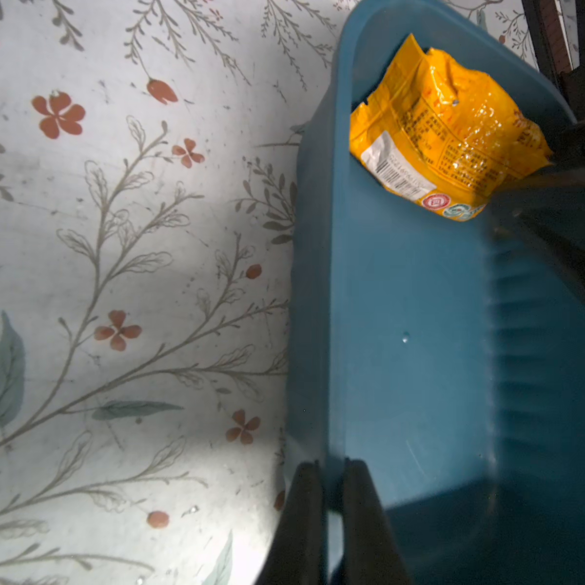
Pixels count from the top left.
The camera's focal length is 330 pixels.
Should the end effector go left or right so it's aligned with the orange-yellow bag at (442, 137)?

right

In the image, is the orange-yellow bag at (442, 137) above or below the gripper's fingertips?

above

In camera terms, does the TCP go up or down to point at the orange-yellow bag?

up

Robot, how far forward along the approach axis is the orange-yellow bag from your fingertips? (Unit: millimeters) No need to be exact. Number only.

109

